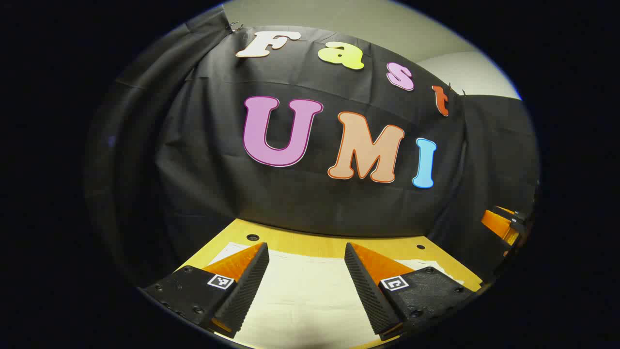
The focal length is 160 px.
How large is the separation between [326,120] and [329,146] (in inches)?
3.98

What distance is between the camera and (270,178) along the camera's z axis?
538mm

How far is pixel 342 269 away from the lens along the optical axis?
1.324 ft

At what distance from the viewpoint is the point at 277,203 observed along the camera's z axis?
568 millimetres

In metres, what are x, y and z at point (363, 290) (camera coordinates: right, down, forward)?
(0.039, 0.093, 0.078)

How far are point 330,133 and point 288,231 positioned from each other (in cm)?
46.8

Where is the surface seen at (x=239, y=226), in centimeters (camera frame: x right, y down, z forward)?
(-28.4, 22.7, 55.5)

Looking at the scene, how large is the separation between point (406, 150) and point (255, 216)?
0.687 metres

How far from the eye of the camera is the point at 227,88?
43.7 centimetres

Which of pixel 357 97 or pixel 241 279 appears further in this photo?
pixel 357 97

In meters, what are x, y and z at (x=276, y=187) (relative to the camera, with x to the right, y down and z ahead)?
(-0.118, 0.041, 0.548)

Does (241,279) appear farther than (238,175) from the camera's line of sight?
No

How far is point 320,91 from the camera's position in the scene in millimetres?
464

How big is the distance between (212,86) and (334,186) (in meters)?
0.668

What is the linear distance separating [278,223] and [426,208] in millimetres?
699

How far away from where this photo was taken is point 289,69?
0.434 meters

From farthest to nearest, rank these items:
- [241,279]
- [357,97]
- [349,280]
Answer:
[357,97] → [349,280] → [241,279]

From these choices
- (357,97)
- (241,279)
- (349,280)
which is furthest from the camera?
(357,97)

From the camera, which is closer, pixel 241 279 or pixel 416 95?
pixel 241 279

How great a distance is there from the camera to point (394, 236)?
0.642 meters

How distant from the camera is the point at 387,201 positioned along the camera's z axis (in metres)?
0.581

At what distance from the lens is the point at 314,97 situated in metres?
0.469

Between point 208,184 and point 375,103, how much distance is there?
0.750 m
